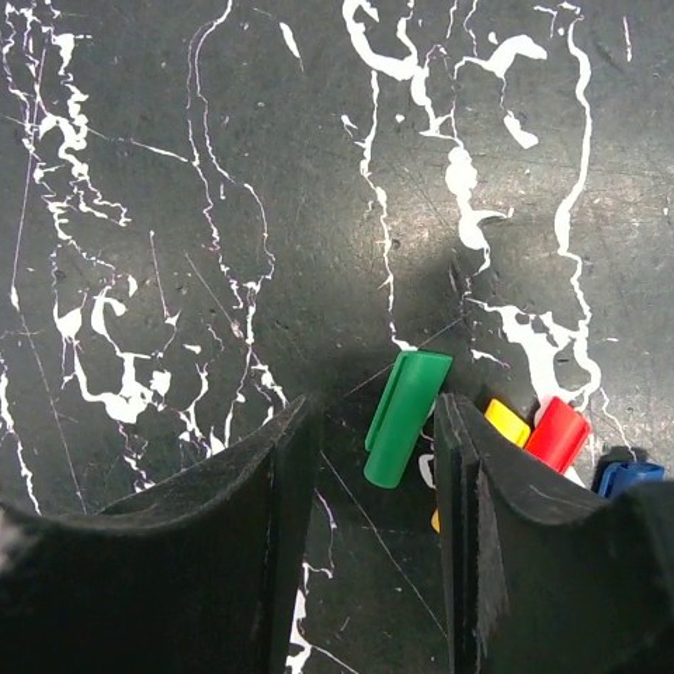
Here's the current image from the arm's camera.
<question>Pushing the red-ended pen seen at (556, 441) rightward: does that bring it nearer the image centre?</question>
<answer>no</answer>
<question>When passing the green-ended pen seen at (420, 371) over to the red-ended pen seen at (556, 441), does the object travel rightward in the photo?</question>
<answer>yes</answer>
